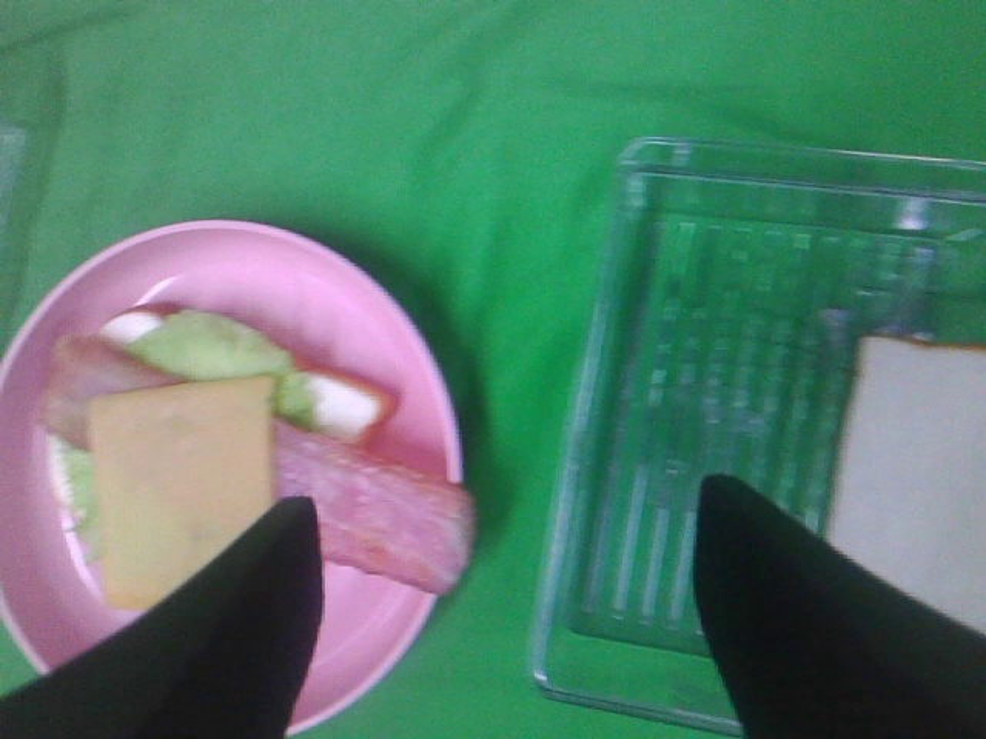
Input: As the frame is displayed, does the round pink plate near (262, 276) sit down or up from the cheese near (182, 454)?
1. up 2. down
Output: 1. up
Input: Compared with the cheese, which side is the white bread slice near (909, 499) on in the image, left or right?
1. right 2. left
Output: 1. right
Input: Relative to the cheese near (182, 454), how far left/right, up/down and forward/back is the reddish bacon strip near (395, 522), using the camera's directions?
1. left 0.087 meters; up 0.025 meters; back 0.012 meters 2. left 0.087 meters; down 0.025 meters; back 0.012 meters 3. right 0.087 meters; up 0.025 meters; back 0.012 meters 4. right 0.087 meters; down 0.025 meters; back 0.012 meters
Output: 4. right 0.087 meters; down 0.025 meters; back 0.012 meters
Input: I need the round pink plate near (262, 276) at the white bread slice. Do I move it left or right in the picture?
1. right 2. left
Output: 1. right
Input: with the white bread slice as reference, is the round pink plate near (262, 276) up or down in the image
1. up 2. down
Output: 1. up
